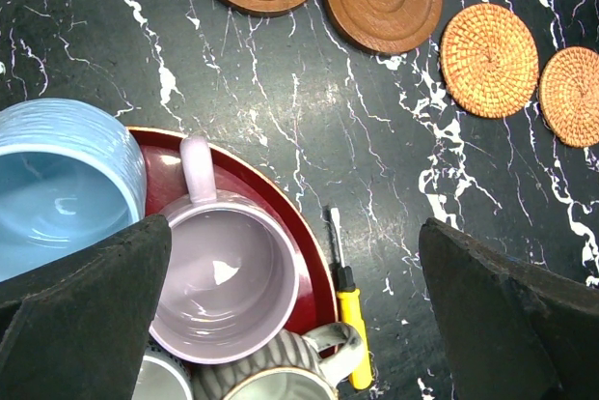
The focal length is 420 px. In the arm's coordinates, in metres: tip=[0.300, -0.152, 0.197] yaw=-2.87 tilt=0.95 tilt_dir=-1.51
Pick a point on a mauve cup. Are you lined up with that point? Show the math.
Mauve cup: pixel (231, 281)
Spot straight below the gripper: (250, 210)
Error right in the picture: about -0.004 m
Error up in the picture: about -0.051 m
Picture right, in the arm's axes = (cos(yaw), sin(yaw)) = (cos(-2.87), sin(-2.87)) = (-0.963, -0.268)
Picture up, in the arm's axes = (-sin(yaw), cos(yaw)) = (0.268, -0.963)
Move = error right * picture right + error up * picture up = -0.004 * (-0.963, -0.268) + (-0.051) * (0.268, -0.963) = (-0.010, 0.050) m
Goal = tip + move = (0.300, -0.152) + (-0.010, 0.050) = (0.290, -0.102) m
Length of the move = sqrt((-0.010)^2 + 0.050^2) = 0.051 m
Lined up (within 0.02 m)? 0.051 >= 0.02, so no
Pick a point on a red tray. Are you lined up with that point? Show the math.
Red tray: pixel (240, 180)
Spot straight below the gripper: (250, 210)
Error right in the picture: about 0.005 m, ignoring height (the point only appears left of the landing spot because of the viewpoint)
Error up in the picture: about 0.019 m
Picture right, in the arm's axes = (cos(yaw), sin(yaw)) = (cos(-2.87), sin(-2.87)) = (-0.963, -0.268)
Picture up, in the arm's axes = (-sin(yaw), cos(yaw)) = (0.268, -0.963)
Move = error right * picture right + error up * picture up = 0.005 * (-0.963, -0.268) + 0.019 * (0.268, -0.963) = (0.000, -0.020) m
Goal = tip + move = (0.300, -0.152) + (0.000, -0.020) = (0.300, -0.172) m
Length of the move = sqrt(0.000^2 + (-0.020)^2) = 0.02000 m
Lined up (within 0.02 m)? 0.02000 >= 0.02, so no
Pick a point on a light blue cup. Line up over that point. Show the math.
Light blue cup: pixel (39, 191)
Spot straight below the gripper: (250, 210)
Error right in the picture: about -0.128 m
Error up in the picture: about 0.011 m
Picture right, in the arm's axes = (cos(yaw), sin(yaw)) = (cos(-2.87), sin(-2.87)) = (-0.963, -0.268)
Picture up, in the arm's axes = (-sin(yaw), cos(yaw)) = (0.268, -0.963)
Move = error right * picture right + error up * picture up = -0.128 * (-0.963, -0.268) + 0.011 * (0.268, -0.963) = (0.126, 0.024) m
Goal = tip + move = (0.300, -0.152) + (0.126, 0.024) = (0.426, -0.128) m
Length of the move = sqrt(0.126^2 + 0.024^2) = 0.128 m
Already lined up (within 0.02 m)? 0.128 >= 0.02, so no
